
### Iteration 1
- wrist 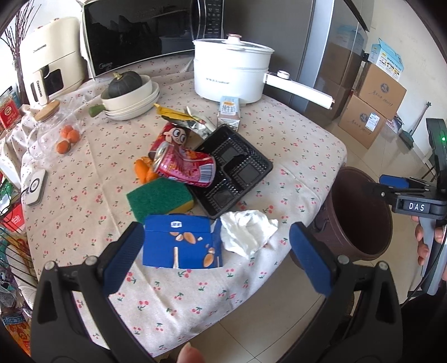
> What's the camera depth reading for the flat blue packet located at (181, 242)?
19.9 cm
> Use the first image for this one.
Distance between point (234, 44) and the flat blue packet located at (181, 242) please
47.4 cm

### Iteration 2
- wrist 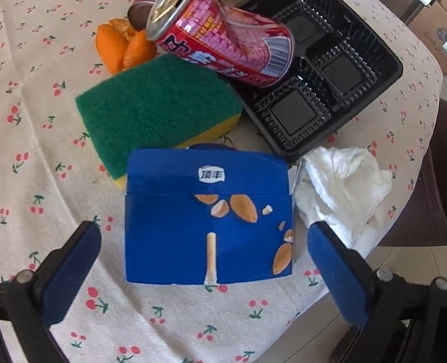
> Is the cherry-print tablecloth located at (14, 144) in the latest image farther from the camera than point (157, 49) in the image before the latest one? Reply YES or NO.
NO
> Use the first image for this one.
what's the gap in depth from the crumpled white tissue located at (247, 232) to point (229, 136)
7.4 cm
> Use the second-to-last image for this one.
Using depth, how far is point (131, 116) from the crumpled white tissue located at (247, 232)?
38.0 cm
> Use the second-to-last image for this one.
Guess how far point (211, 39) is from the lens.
41.9 cm
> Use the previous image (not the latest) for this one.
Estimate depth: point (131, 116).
38.2 cm
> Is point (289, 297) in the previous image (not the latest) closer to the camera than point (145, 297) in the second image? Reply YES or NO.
NO
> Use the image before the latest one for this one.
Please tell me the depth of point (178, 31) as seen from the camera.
39.3 cm
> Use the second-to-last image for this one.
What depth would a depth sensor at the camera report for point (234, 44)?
36.1 cm
